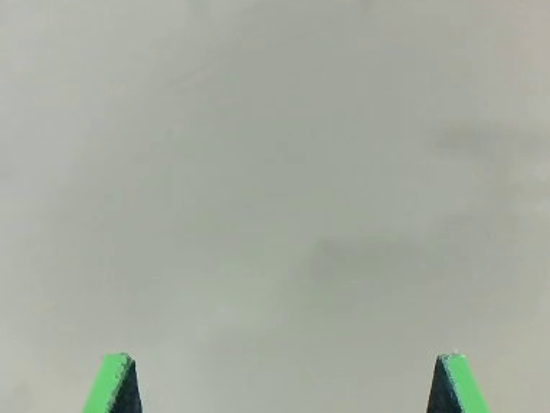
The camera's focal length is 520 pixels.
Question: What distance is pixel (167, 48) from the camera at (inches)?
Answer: 11.6

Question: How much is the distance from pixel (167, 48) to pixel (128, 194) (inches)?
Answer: 3.6

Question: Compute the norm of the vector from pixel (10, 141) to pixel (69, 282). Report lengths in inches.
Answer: 3.8

